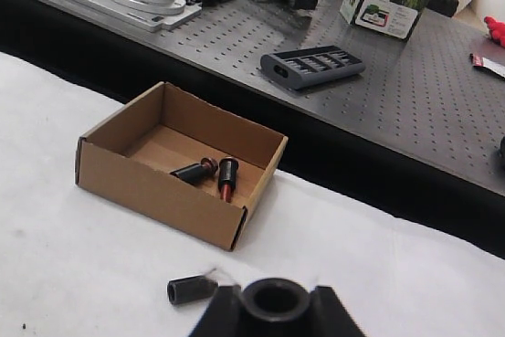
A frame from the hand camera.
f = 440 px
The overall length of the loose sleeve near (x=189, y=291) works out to four centimetres.
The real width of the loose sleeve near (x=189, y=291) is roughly two centimetres.
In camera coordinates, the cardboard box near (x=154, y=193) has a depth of thirty-eight centimetres.
